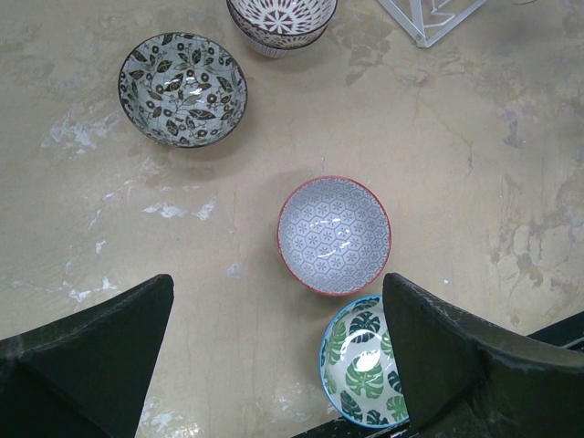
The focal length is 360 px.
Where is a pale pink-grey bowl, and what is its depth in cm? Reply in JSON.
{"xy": [333, 235], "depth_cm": 37.3}
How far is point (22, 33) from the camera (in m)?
0.361
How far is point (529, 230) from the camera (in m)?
0.469
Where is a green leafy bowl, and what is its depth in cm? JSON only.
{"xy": [365, 370], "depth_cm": 37.7}
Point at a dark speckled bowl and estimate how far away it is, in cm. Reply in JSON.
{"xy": [182, 89], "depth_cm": 37.7}
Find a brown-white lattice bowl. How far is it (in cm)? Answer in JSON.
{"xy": [282, 20], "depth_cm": 40.2}
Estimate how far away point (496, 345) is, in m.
0.073
